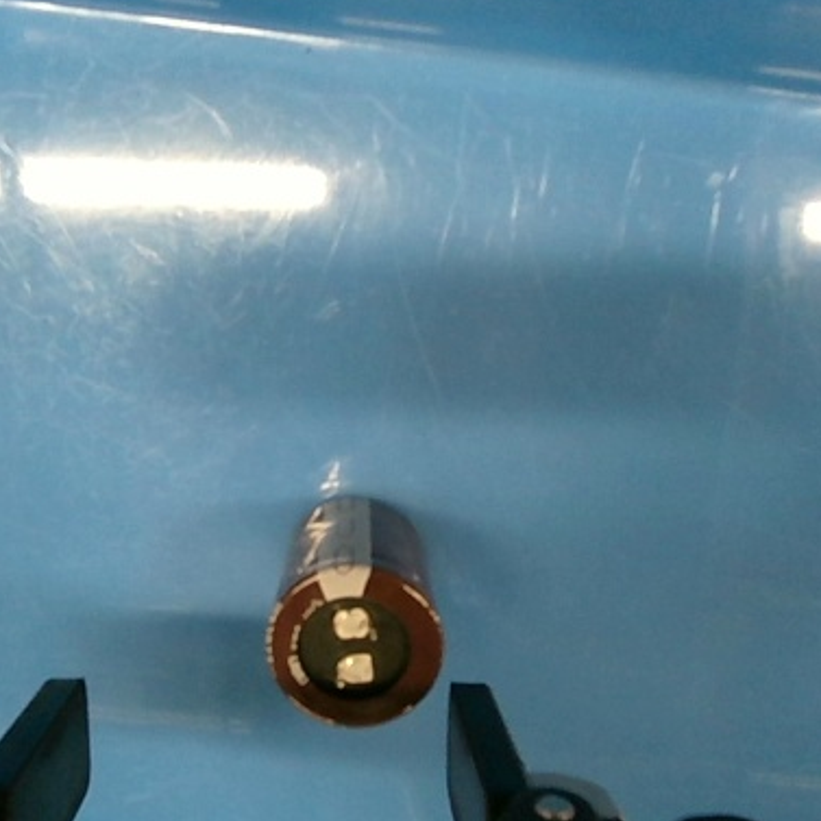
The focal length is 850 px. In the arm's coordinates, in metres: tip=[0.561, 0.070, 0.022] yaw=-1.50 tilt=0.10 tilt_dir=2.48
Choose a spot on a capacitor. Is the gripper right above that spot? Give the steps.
Capacitor: pixel (358, 626)
Going straight down, the gripper lands at: (281, 681)
Error right in the picture ≈ 0.019 m
Error up in the picture ≈ 0.032 m
Picture right, in the arm's axes = (cos(yaw), sin(yaw)) = (cos(-1.50), sin(-1.50)) = (0.071, -0.997)
Picture up, in the arm's axes = (-sin(yaw), cos(yaw)) = (0.997, 0.071)
Move = error right · picture right + error up · picture up = 0.019 · (0.071, -0.997) + 0.032 · (0.997, 0.071) = (0.033, -0.017) m
Goal = tip + move = (0.561, 0.070) + (0.033, -0.017) = (0.594, 0.053) m
Length of the move = √(0.033² + (-0.017)²) = 0.037 m
Lined up (within 0.02 m)? 0.037 ≥ 0.02, so no
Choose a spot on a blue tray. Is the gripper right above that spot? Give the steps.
Blue tray: pixel (593, 288)
Going straight down, the gripper lands at: (281, 681)
Error right in the picture ≈ 0.066 m
Error up in the picture ≈ 0.088 m
Picture right, in the arm's axes = (cos(yaw), sin(yaw)) = (cos(-1.50), sin(-1.50)) = (0.071, -0.997)
Picture up, in the arm's axes = (-sin(yaw), cos(yaw)) = (0.997, 0.071)
Move = error right · picture right + error up · picture up = 0.066 · (0.071, -0.997) + 0.088 · (0.997, 0.071) = (0.092, -0.060) m
Goal = tip + move = (0.561, 0.070) + (0.092, -0.060) = (0.653, 0.010) m
Length of the move = √(0.092² + (-0.060)²) = 0.110 m
Lined up (within 0.02 m)? 0.110 ≥ 0.02, so no
